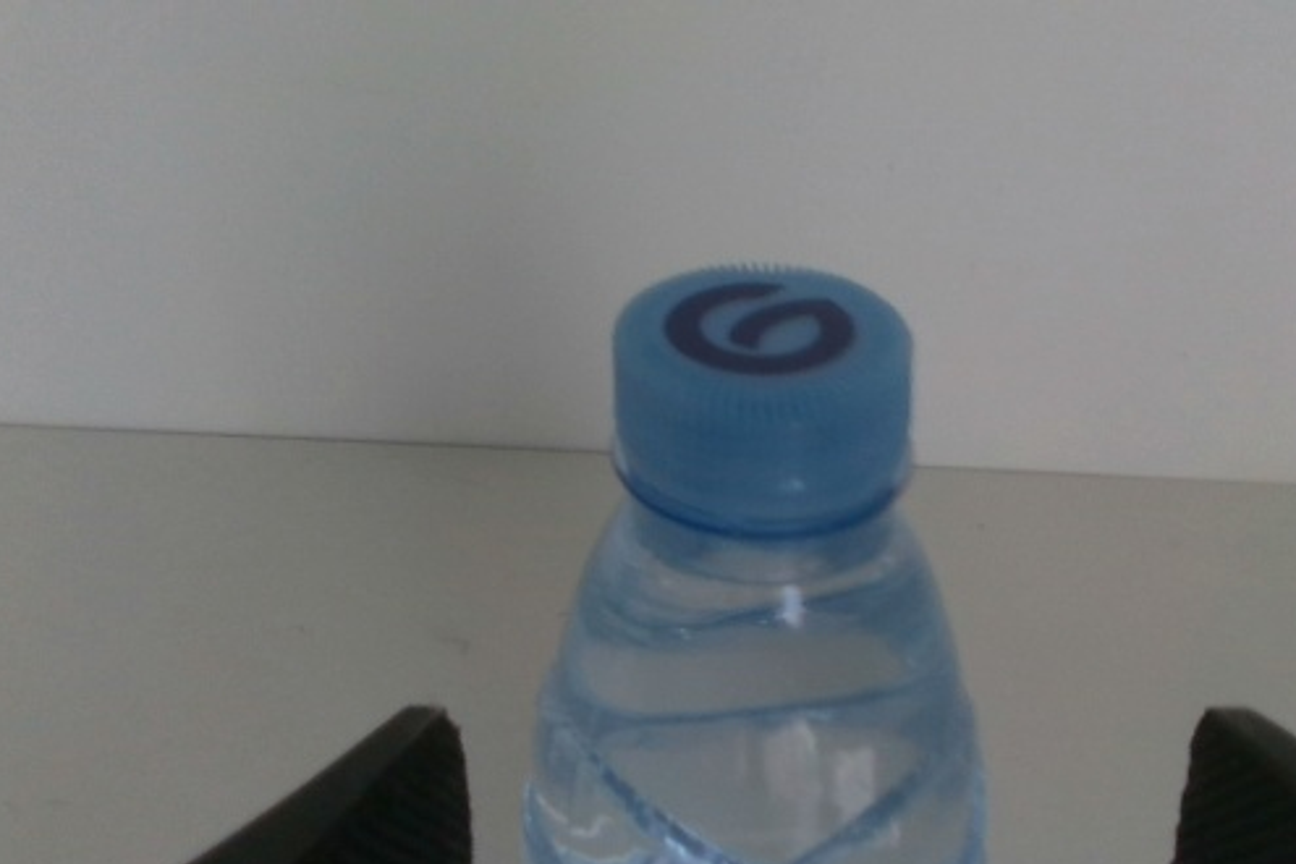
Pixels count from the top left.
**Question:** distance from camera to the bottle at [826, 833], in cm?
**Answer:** 26.7 centimetres.

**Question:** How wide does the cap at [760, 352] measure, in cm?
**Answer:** Approximately 9.5 centimetres.

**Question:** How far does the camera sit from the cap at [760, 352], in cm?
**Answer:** 37.0 centimetres or so.

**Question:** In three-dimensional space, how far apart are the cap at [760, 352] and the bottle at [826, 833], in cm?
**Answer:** It comes to 15.8 centimetres.

